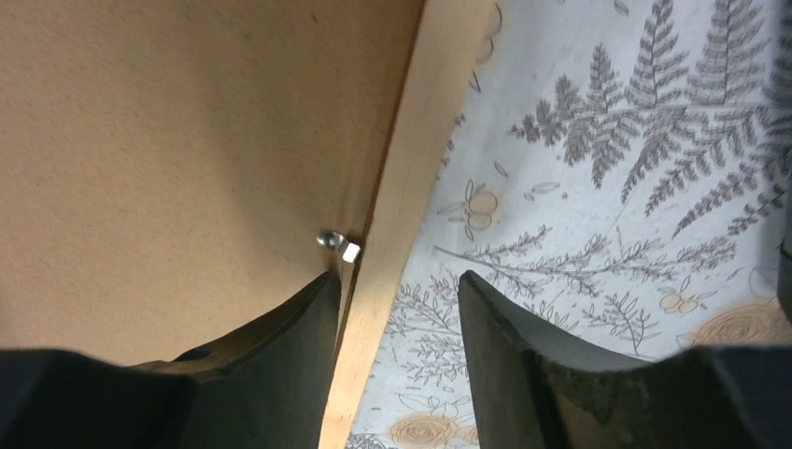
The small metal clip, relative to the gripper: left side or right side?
left

